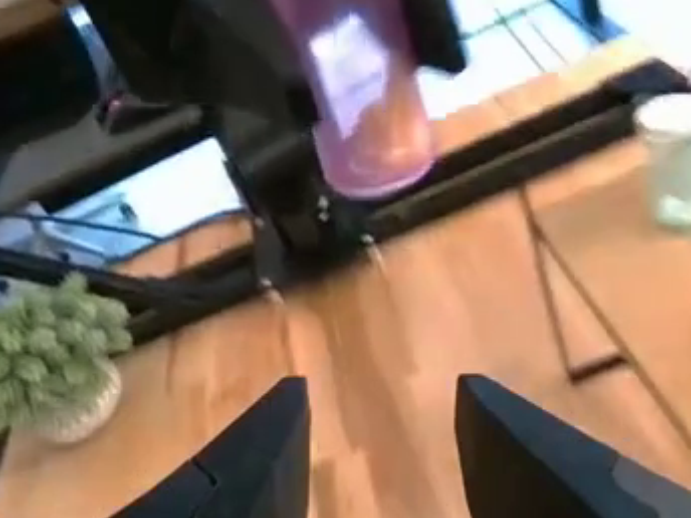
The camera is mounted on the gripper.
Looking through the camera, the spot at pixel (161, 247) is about 805 mm away.
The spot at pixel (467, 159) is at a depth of 670 mm.
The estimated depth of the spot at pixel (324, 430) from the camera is 498 mm.
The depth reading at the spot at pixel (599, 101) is 662 mm.
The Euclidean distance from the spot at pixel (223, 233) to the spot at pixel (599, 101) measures 432 mm.
